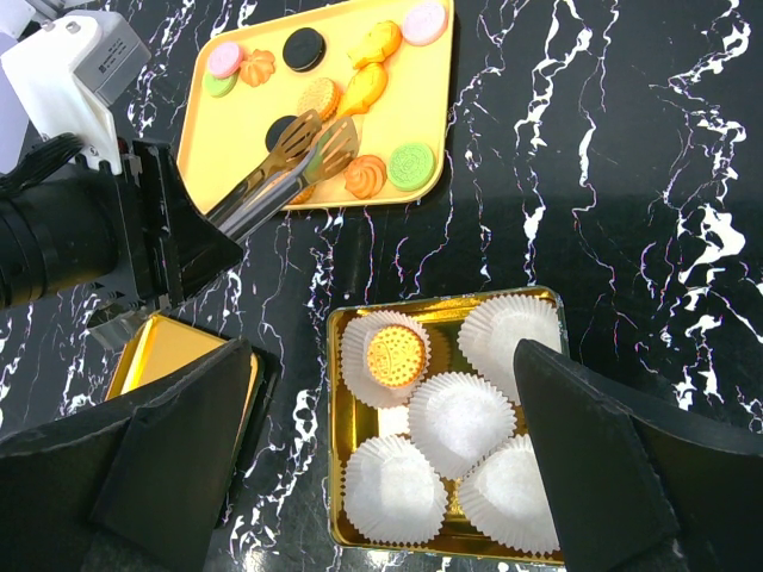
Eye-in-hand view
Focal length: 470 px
Compared with the round orange cookie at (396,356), does the orange swirl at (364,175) have more room between it and the photo's top edge? Return JSON.
Answer:
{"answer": "no"}
Measuring in pixels up from the bottom edge of the photo, is the orange swirl at a lesser height than the round orange cookie? Return JSON.
Answer:
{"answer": "no"}
